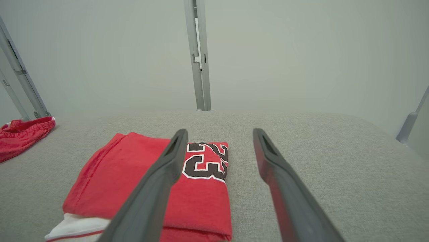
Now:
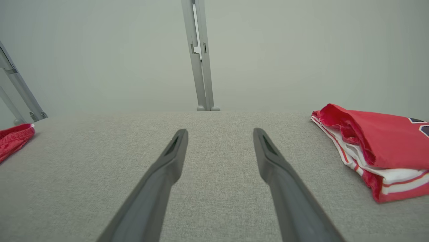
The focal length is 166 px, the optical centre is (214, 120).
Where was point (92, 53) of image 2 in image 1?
[101, 58]
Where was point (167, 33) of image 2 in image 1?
[172, 43]
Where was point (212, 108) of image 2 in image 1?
[209, 111]
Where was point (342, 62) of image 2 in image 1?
[322, 73]
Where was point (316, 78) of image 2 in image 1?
[301, 86]
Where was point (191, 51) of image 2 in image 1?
[192, 60]
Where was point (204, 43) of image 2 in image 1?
[204, 54]
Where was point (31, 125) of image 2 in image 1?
[52, 118]
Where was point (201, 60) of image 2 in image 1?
[201, 69]
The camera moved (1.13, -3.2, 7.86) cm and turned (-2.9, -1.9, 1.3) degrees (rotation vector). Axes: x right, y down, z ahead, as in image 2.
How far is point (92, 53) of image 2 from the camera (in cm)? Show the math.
Same point in image 1: (101, 58)
Lens distortion: too large to triangulate
Estimated depth ≈ 73.1 cm
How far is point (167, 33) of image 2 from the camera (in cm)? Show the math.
Same point in image 1: (172, 43)
Lens distortion: small
Corrected for the turn = (172, 43) rotated by (2.9, 1.9, -1.3) degrees = (175, 34)
Parallax in x = 175 − 167 = 8 px, too small to triangulate
Estimated depth ≈ 63.6 cm
